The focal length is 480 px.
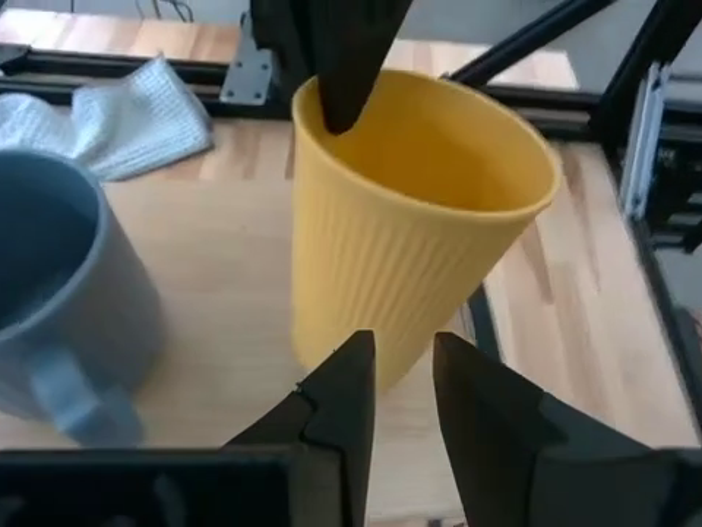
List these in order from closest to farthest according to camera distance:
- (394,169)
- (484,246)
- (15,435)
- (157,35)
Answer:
(484,246) < (394,169) < (15,435) < (157,35)

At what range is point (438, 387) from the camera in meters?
0.10

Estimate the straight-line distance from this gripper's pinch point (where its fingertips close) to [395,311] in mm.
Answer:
37

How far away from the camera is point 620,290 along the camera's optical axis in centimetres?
44.1

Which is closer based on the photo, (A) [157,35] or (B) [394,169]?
(B) [394,169]

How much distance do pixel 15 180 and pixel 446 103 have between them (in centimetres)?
17.2

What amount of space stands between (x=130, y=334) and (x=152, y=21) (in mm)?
600

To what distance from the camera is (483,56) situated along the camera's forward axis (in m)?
0.48

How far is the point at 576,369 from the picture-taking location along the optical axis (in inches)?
15.56

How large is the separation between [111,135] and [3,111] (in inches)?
4.15

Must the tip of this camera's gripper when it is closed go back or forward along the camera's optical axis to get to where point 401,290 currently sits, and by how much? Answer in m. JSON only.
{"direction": "forward", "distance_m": 0.028}

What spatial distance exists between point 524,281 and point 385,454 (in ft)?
0.92

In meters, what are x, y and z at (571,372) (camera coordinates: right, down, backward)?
(0.186, 0.092, -0.393)

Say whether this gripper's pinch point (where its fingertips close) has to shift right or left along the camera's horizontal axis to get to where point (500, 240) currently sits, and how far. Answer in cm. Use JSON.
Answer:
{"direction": "right", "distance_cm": 2.7}

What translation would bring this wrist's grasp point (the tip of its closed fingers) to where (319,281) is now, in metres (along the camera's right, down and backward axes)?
(-0.023, -0.014, -0.047)

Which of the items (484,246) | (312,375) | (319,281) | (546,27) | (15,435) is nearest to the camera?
(312,375)

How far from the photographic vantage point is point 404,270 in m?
0.13

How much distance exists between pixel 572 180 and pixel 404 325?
44.3 cm

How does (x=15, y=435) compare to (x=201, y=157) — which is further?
(x=201, y=157)

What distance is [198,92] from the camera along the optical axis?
1.785 ft

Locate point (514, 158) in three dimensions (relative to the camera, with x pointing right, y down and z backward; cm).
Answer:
(5.5, -3.5, -15.9)

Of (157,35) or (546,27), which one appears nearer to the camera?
(546,27)

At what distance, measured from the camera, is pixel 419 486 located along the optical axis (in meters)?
0.21

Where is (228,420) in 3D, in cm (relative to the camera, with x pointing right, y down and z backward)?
(-5.7, 7.3, -22.0)

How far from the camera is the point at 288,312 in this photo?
252mm

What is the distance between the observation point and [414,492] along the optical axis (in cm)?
20.6
